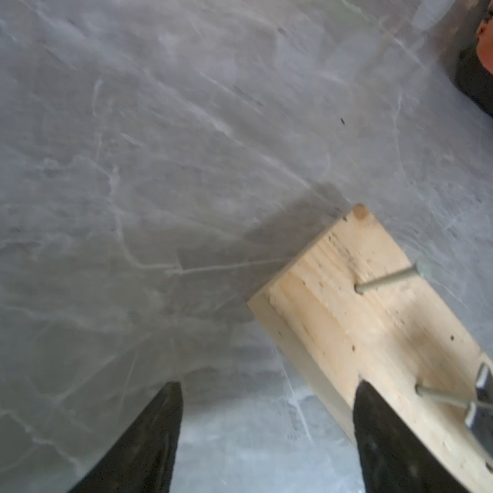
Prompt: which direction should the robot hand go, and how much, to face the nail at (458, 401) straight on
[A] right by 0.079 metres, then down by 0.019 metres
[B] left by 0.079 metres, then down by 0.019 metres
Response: A

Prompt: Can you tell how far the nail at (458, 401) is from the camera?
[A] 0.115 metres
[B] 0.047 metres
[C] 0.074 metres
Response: A

